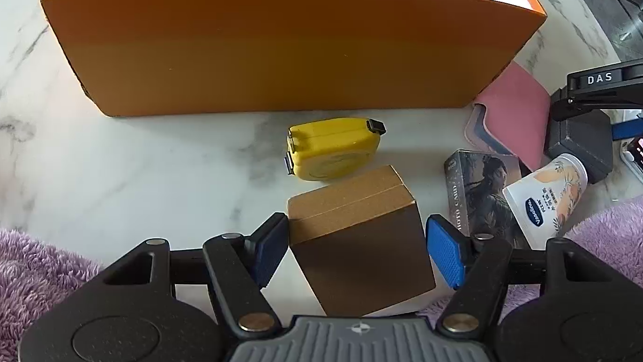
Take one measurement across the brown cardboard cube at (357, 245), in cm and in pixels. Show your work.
Real size: about 5.1 cm
Endpoints: (299, 266), (422, 223)
Size in pixels = sqrt((422 - 299)^2 + (266 - 223)^2) = 130 px
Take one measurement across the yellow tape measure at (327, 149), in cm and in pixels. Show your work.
Real size: about 5.4 cm
Endpoints: (286, 156), (379, 142)
Size in pixels = sqrt((379 - 286)^2 + (156 - 142)^2) = 94 px
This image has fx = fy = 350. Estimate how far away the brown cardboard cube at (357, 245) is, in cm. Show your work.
Depth = focal length * real size / size in pixels = 350 * 5.1 / 130 = 13.7 cm
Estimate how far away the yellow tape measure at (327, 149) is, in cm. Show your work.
Depth = focal length * real size / size in pixels = 350 * 5.4 / 94 = 20.1 cm
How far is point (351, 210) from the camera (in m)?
0.134
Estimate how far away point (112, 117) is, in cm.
20.4
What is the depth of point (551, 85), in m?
0.346
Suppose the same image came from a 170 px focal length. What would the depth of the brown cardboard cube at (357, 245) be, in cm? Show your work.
Depth = focal length * real size / size in pixels = 170 * 5.1 / 130 = 6.7 cm
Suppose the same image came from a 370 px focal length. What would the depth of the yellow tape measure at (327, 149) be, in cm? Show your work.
Depth = focal length * real size / size in pixels = 370 * 5.4 / 94 = 21.3 cm
